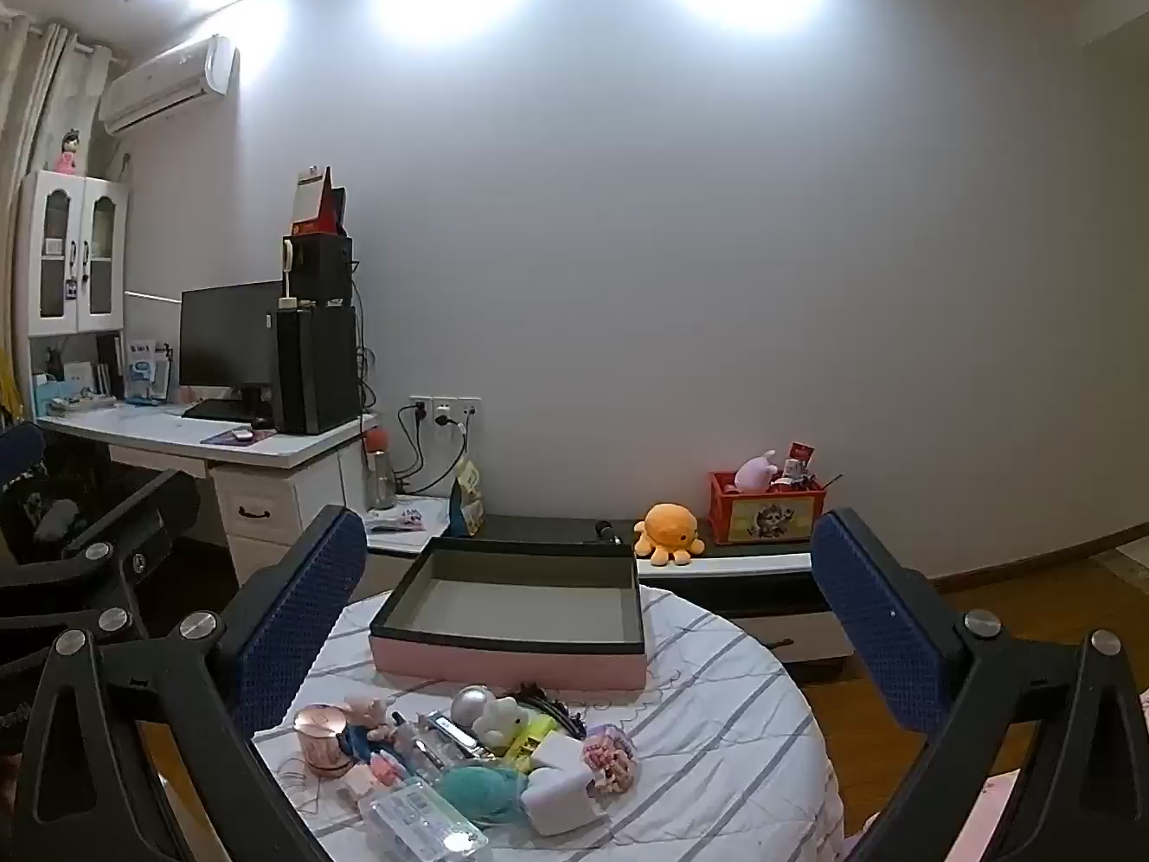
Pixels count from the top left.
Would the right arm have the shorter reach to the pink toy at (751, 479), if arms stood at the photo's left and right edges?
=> yes
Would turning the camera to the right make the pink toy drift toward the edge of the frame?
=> no
